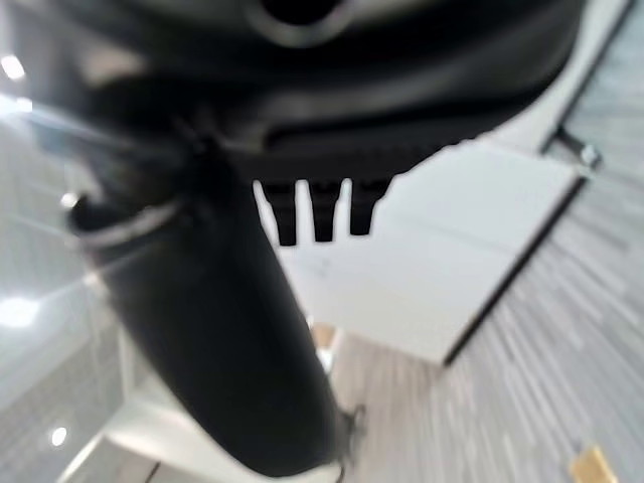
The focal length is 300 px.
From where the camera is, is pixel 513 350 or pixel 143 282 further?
pixel 513 350

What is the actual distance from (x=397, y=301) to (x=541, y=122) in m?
1.043

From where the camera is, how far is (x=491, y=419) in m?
1.026

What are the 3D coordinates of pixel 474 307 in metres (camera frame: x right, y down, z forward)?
(0.669, 0.242, 1.318)

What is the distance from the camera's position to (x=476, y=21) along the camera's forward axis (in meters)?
0.044

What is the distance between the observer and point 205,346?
0.229ft

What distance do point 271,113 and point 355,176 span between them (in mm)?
32

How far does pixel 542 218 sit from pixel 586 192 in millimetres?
145

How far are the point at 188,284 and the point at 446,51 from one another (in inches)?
2.48

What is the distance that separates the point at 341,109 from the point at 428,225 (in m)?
1.288

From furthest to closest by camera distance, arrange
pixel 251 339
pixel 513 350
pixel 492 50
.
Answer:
pixel 513 350 → pixel 251 339 → pixel 492 50

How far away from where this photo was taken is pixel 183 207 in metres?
0.061

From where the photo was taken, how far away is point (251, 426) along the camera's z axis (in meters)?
0.082

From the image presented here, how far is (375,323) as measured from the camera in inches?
60.53

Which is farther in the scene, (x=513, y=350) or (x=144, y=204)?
(x=513, y=350)

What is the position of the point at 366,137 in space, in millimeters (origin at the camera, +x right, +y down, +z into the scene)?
(9, -22, 59)

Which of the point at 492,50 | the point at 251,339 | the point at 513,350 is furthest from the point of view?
the point at 513,350

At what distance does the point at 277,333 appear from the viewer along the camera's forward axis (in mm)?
74

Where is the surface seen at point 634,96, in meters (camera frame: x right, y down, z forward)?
(1.002, -0.497, 0.942)

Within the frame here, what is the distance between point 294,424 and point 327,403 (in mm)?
11

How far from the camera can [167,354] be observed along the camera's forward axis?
2.74 inches

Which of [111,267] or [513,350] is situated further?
[513,350]

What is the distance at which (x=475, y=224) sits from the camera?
119.2 centimetres
